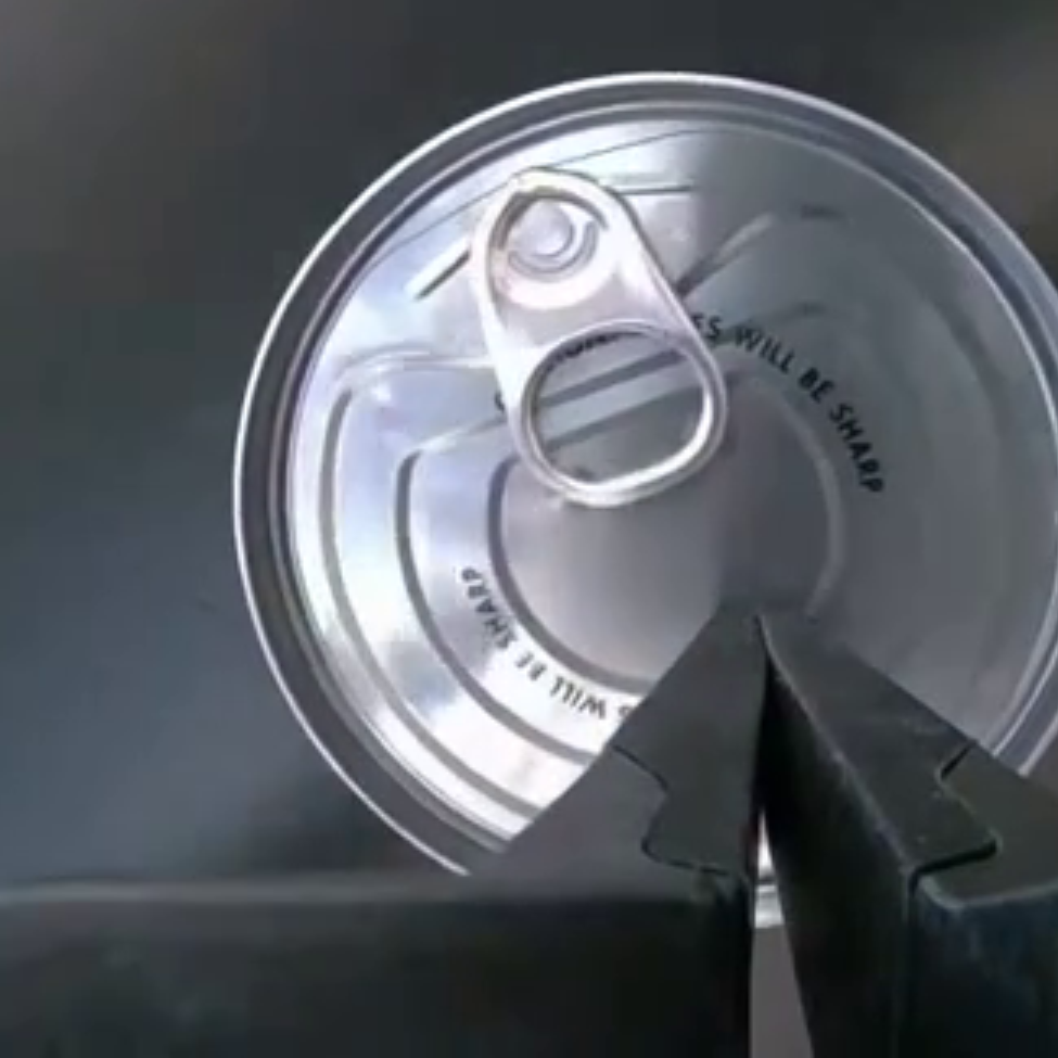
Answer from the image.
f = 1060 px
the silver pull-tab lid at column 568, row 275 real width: 0.02 m
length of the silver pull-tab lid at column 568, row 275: 0.04 m
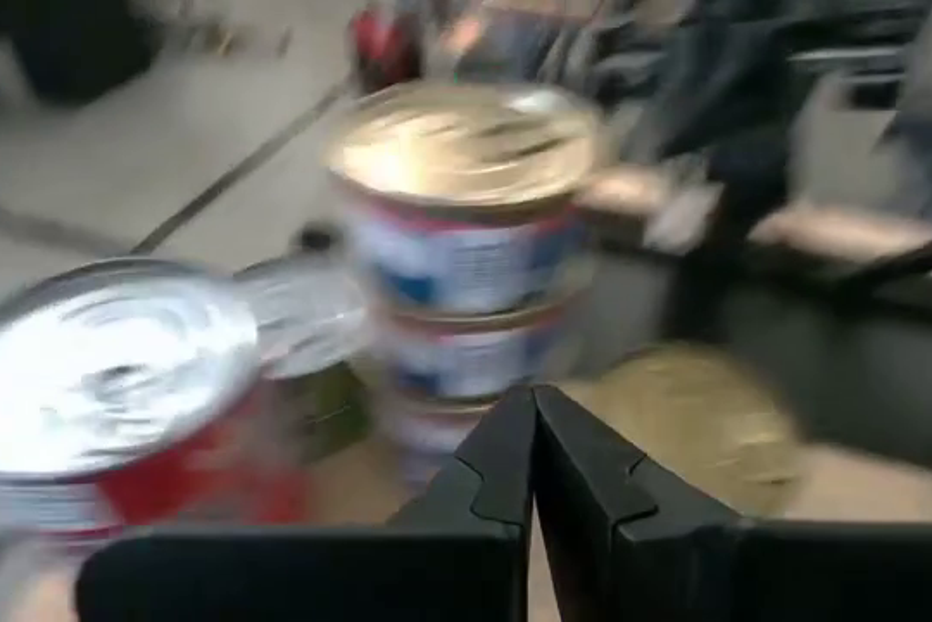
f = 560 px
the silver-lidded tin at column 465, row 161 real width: 0.06 m
